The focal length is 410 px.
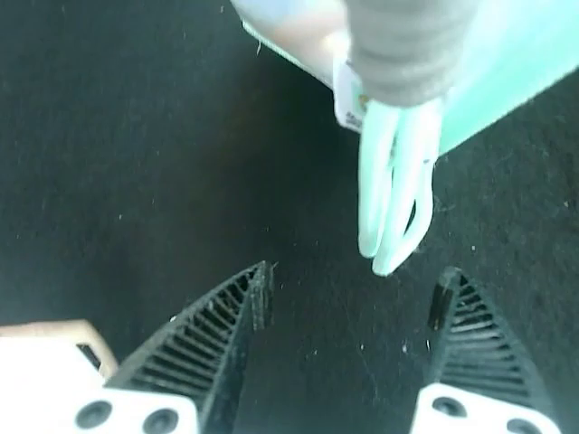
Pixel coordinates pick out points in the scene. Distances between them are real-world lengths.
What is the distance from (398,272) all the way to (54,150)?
228 millimetres

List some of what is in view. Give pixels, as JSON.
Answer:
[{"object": "pull cord", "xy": [393, 182]}]

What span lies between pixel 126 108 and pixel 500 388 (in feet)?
0.853

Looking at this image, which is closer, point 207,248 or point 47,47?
point 207,248

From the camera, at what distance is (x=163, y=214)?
0.768 ft

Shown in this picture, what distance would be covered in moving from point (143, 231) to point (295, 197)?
89mm

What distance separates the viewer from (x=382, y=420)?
0.587 ft

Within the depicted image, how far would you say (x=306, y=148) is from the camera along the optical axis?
0.231m

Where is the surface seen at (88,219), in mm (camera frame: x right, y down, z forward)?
(-125, 1, 243)

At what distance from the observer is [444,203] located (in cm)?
20.4

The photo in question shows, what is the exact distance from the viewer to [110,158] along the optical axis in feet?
0.834

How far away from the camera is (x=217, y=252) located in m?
0.219

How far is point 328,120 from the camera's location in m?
0.233

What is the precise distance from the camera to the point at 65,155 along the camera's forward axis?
262 mm

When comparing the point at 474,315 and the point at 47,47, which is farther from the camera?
the point at 47,47

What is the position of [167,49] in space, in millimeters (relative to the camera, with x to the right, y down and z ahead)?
(-89, -113, 276)

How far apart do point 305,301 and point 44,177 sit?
18.6 cm
